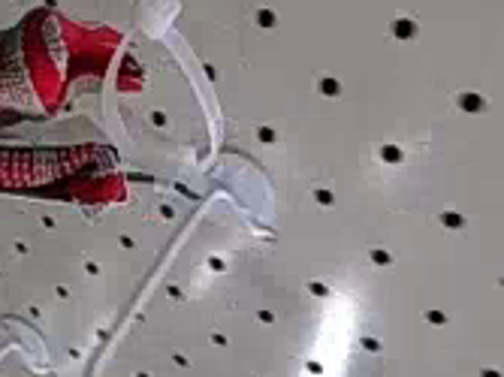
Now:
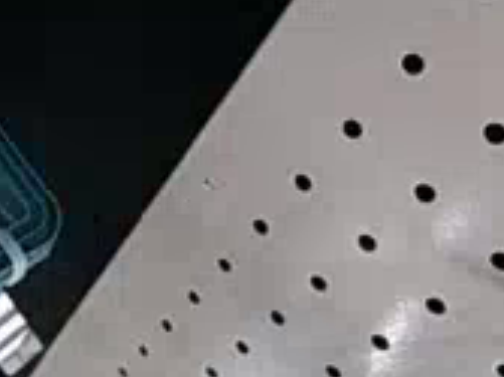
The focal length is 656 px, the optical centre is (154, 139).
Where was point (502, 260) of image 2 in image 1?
[159, 118]
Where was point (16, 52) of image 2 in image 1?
out of view
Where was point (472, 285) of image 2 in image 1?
[140, 139]
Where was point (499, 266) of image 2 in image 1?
[157, 123]
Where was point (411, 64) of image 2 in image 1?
out of view
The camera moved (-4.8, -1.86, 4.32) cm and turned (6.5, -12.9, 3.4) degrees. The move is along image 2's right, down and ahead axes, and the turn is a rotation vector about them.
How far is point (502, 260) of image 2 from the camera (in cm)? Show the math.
In image 1: (159, 118)
Lens distortion: small
With the camera's turn undone = (159, 118) rotated by (-6.5, 12.9, -3.4) degrees = (311, 189)
Parallax in x = 311 - 502 = -191 px
Pixels from centre = 311 - 154 = 157 px
Depth = (focal length * move right - pixels from centre * move ahead) / parallax = (656 * (-4.8) - 157 * 4.32) / (-191) = (-3148.8 - 678.24) / (-191) = -3827.04 / (-191) = 20.0 cm
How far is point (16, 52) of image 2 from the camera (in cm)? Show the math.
In image 1: out of view, so can't triangulate
Estimated depth: about 49.1 cm
